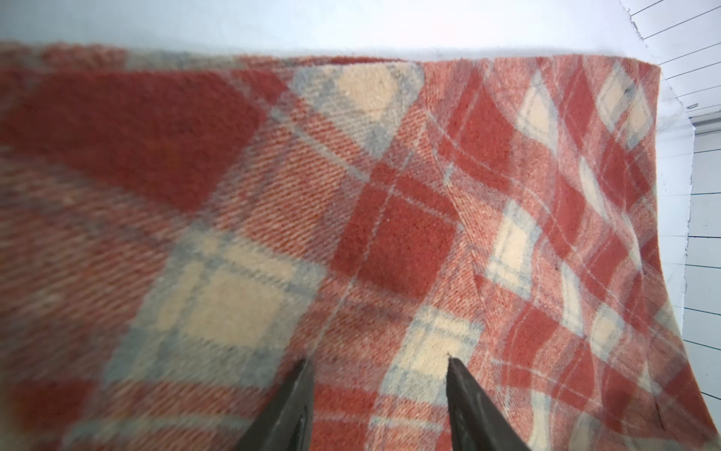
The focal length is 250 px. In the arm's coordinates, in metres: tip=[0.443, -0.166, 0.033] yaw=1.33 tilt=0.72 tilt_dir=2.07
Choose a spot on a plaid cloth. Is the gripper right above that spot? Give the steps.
Plaid cloth: at (376, 217)
Spot straight below the gripper: (358, 358)
Error right in the image ≈ 0.007 m
Error up in the image ≈ 0.053 m
Image right, in the arm's axes = (cos(yaw), sin(yaw)) = (cos(1.33), sin(1.33)) = (0.238, 0.971)
Image up, in the arm's axes = (-sin(yaw), cos(yaw)) = (-0.971, 0.238)
Move = error right × image right + error up × image up = 0.007 × (0.238, 0.971) + 0.053 × (-0.971, 0.238) = (-0.050, 0.019) m
Goal = tip + move = (0.443, -0.166) + (-0.050, 0.019) = (0.393, -0.147) m
Length of the move = √((-0.050)² + 0.019²) = 0.053 m
Lined up (within 0.02 m)? 0.053 ≥ 0.02, so no
